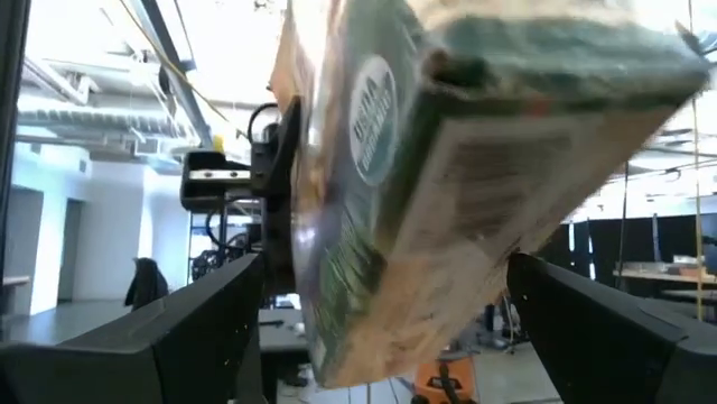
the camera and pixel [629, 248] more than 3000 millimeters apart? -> yes
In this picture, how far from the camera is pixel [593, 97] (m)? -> approximately 0.066 meters
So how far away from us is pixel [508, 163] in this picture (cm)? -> approximately 7.5 centimeters
